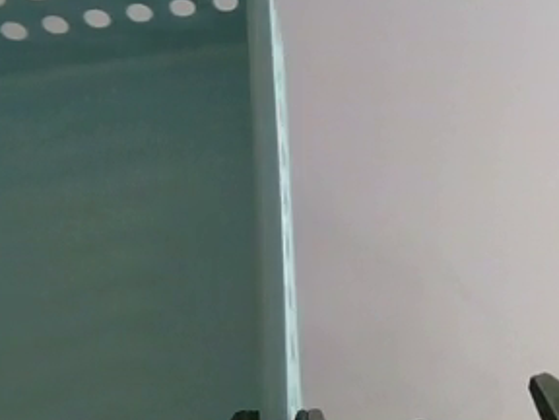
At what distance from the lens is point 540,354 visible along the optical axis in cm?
60.8

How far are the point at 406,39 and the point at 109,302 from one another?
365 millimetres

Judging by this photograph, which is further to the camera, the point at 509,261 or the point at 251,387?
the point at 509,261

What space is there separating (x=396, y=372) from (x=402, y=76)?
0.755 feet

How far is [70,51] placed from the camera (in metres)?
0.266

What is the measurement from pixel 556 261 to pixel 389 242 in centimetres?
13.9

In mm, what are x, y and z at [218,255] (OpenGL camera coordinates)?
(-18, -14, -233)

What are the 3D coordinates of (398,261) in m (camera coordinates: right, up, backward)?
(0.091, -0.040, -0.572)

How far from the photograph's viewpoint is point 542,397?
322mm

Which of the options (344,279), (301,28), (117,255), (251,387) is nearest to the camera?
(251,387)

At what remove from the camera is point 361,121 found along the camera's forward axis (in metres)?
0.543

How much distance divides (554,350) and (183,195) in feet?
1.519

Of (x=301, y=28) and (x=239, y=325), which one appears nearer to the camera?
(x=239, y=325)

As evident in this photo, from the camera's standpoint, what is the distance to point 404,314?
1.915 feet

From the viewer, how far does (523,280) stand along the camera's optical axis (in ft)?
1.934

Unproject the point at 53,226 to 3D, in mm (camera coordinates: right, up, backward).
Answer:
(-72, -6, -245)

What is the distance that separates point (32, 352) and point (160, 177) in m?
0.067

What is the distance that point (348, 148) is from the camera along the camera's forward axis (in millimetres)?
547

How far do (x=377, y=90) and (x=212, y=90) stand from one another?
29.7cm

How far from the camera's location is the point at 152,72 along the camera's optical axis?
0.875ft

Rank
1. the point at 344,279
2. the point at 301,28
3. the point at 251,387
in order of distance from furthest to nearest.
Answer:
the point at 344,279 → the point at 301,28 → the point at 251,387

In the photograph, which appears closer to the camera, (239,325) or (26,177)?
(239,325)

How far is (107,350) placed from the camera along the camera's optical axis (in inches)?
8.83
